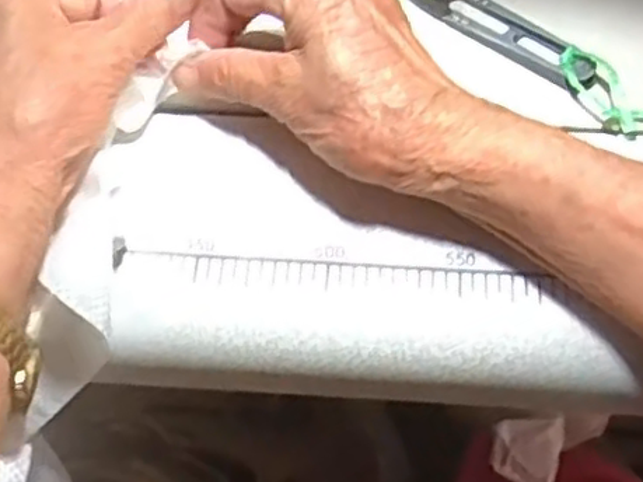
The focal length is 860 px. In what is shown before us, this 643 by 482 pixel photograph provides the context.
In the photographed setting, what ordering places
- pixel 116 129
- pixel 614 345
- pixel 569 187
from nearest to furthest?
pixel 569 187, pixel 614 345, pixel 116 129

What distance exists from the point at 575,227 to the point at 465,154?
4.5cm

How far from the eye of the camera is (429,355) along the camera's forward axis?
1.055 feet

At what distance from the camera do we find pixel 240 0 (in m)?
0.318

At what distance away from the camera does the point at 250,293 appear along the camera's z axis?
1.074 ft

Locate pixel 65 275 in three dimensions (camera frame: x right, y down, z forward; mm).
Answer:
(-86, 11, 295)

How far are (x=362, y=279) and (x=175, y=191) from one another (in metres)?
0.083

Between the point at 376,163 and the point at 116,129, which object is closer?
the point at 376,163

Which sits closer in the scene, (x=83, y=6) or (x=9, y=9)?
(x=9, y=9)

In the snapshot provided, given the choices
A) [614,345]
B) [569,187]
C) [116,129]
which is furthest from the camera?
[116,129]

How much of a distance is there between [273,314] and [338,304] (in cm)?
2.4

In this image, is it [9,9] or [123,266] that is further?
[123,266]

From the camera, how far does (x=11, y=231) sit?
27.3cm

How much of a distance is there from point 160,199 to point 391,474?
563mm

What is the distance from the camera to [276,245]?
1.097 ft

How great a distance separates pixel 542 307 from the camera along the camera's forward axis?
0.321 m

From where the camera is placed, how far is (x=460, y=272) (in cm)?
32.7

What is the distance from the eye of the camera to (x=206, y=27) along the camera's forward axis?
1.100 feet

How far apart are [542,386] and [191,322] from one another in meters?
0.134

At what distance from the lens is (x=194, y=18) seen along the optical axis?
0.335 m

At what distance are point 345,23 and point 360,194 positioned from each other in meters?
0.072

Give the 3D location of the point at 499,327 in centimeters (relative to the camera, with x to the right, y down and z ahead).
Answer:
(6.6, 3.2, 32.0)

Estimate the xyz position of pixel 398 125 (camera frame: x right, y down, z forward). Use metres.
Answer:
(0.027, -0.041, 0.298)
